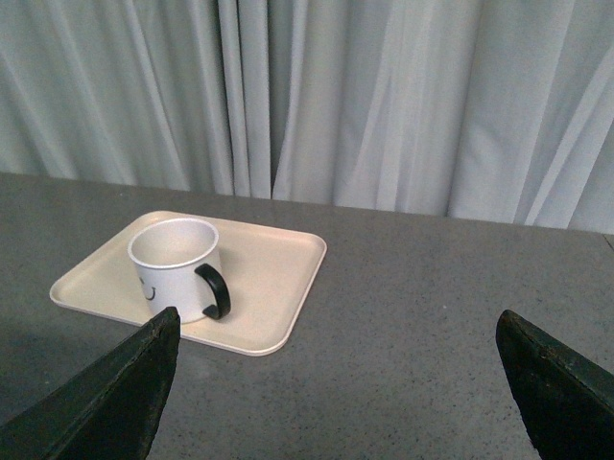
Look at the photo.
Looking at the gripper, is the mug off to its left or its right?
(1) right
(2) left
2
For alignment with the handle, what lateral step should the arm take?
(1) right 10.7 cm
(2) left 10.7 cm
2
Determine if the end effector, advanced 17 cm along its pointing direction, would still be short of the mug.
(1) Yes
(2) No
1
